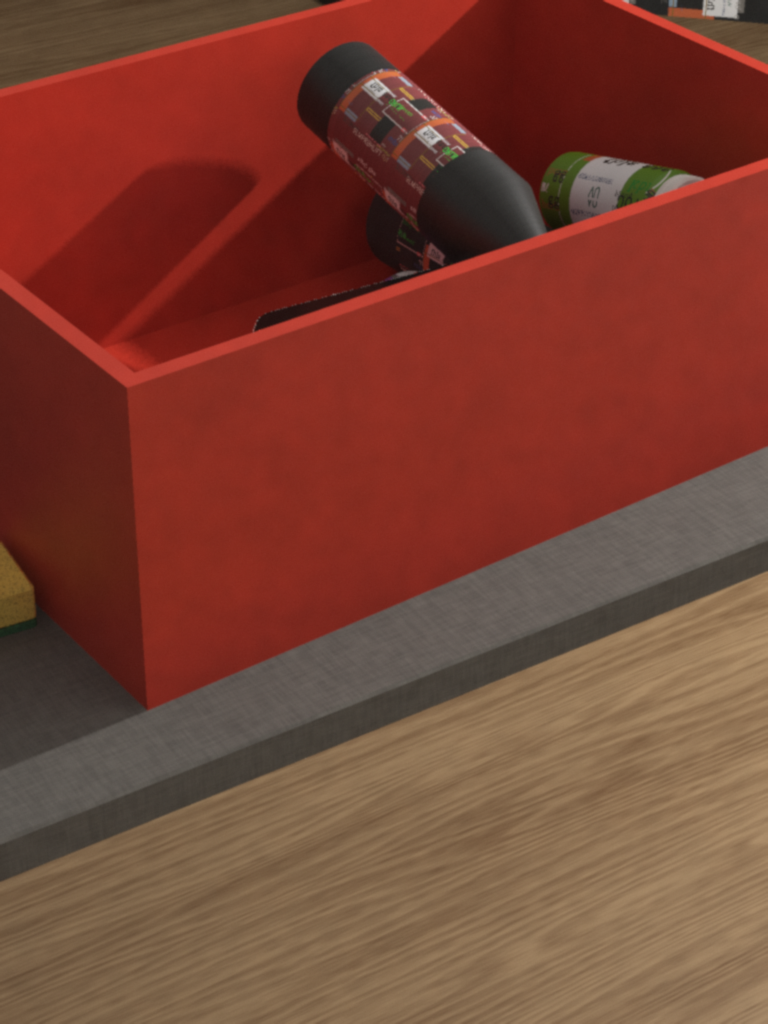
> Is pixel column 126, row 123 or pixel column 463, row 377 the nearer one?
pixel column 463, row 377
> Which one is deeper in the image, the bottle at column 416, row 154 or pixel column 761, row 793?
pixel column 761, row 793
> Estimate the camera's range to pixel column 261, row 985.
about 2.28 m
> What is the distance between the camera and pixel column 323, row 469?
about 1.35 m
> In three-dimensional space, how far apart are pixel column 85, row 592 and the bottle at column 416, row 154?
about 0.42 m
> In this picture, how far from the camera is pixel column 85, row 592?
about 1.37 m
